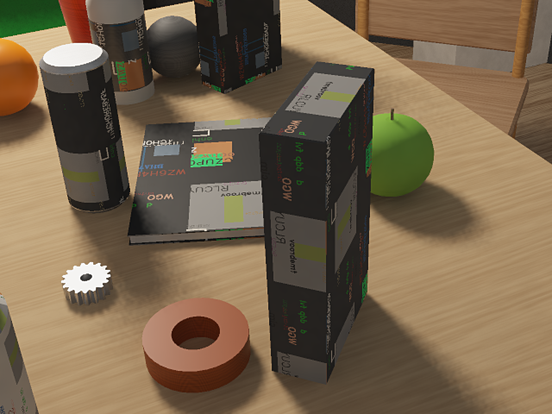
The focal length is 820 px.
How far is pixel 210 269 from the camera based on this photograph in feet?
2.030

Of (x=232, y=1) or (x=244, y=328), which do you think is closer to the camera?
(x=244, y=328)

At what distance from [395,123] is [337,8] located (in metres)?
2.691

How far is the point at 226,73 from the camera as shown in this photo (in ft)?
2.807

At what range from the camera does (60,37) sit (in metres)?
1.016

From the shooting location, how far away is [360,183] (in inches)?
20.05

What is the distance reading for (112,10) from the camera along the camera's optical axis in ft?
2.615

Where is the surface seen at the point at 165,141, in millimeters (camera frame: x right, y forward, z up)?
(-104, 766, 62)

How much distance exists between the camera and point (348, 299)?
53.5cm

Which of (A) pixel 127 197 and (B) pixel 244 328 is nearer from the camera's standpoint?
(B) pixel 244 328

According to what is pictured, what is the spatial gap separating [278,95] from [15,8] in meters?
1.645

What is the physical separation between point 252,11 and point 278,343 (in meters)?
0.444

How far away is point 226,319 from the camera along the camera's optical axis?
0.543 m

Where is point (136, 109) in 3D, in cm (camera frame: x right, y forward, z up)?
(-14.4, 84.5, 10.1)

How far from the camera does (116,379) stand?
20.78 inches

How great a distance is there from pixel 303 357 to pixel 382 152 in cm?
20.8
